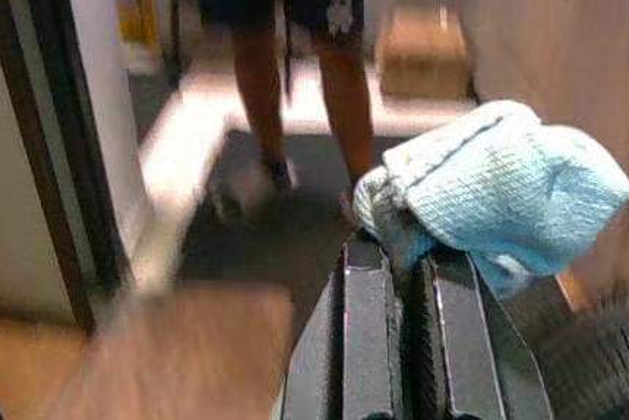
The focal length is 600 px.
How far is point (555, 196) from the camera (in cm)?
8.5
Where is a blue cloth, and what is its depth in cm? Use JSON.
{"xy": [518, 192], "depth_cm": 8.4}
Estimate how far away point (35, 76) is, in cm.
92.0
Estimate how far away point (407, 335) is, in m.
0.08
